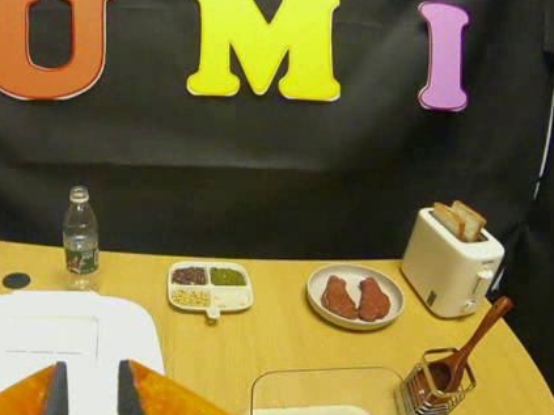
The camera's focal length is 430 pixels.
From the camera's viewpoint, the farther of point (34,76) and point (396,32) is point (396,32).
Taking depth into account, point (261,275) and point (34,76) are 66 centimeters apart.
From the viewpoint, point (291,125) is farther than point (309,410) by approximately 40 centimeters.
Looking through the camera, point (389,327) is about 73 centimeters away.
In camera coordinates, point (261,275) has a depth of 83 centimeters.
